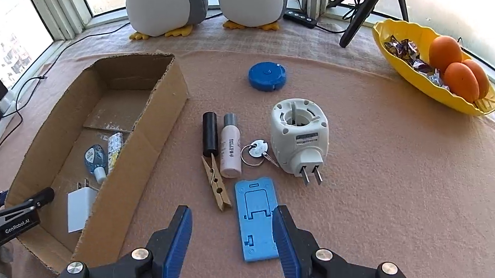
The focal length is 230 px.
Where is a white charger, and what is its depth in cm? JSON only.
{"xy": [292, 114], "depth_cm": 21.2}
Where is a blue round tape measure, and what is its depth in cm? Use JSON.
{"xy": [266, 76], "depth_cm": 27.5}
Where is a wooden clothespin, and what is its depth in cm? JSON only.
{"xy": [217, 185], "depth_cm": 20.9}
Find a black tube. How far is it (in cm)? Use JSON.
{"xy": [208, 119], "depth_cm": 24.7}
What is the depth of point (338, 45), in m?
0.322
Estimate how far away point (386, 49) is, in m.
0.257
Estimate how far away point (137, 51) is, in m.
0.387
